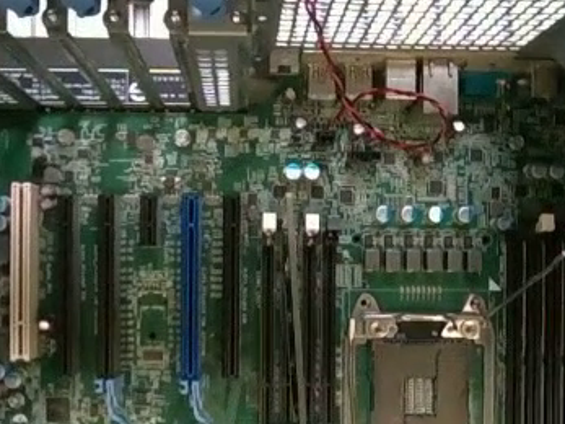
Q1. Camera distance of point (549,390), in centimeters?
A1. The depth of point (549,390) is 32.7 centimeters.

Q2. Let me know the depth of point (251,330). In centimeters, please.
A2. The depth of point (251,330) is 32.2 centimeters.

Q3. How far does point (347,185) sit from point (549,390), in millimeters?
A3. distance from point (549,390) to point (347,185) is roughly 148 millimeters

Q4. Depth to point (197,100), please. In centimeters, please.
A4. From the viewpoint of this photo, point (197,100) is 30.4 centimeters away.

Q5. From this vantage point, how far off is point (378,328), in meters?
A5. The distance between the lens and point (378,328) is 0.323 meters.

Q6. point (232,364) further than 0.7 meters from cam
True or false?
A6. false

